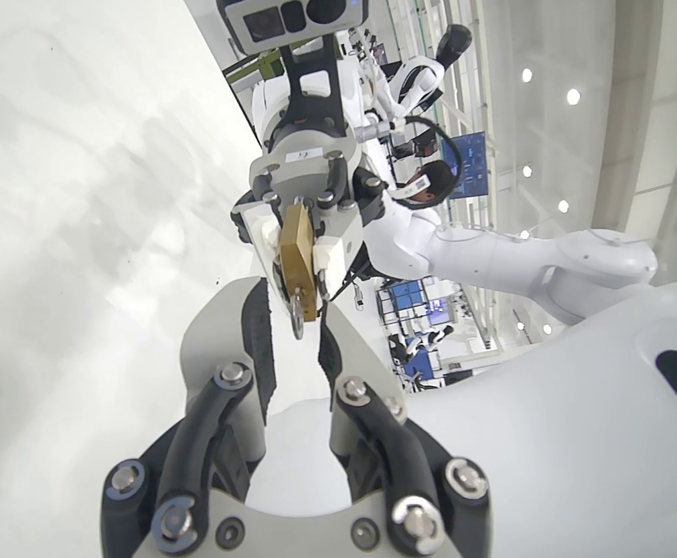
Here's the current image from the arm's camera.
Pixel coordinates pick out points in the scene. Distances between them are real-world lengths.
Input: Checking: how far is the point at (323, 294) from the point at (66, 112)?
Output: 0.250 m
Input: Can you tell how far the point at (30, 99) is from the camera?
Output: 0.195 m
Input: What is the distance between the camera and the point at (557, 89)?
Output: 4.520 m
